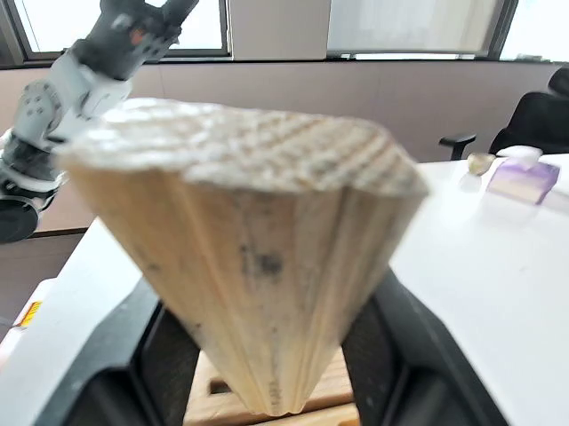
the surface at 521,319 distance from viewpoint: 0.317 meters
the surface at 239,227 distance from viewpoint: 0.049 meters
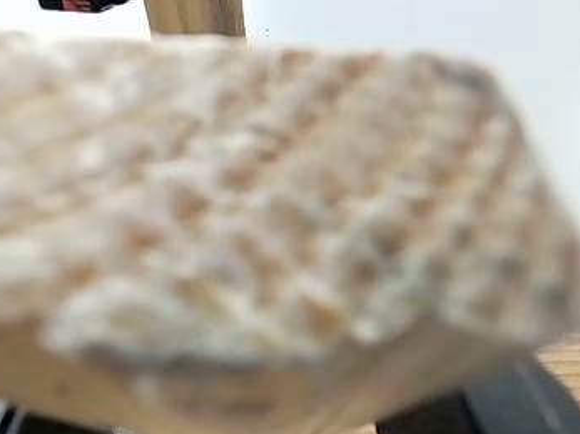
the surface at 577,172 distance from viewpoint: 0.394 meters
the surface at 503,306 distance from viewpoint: 0.050 meters
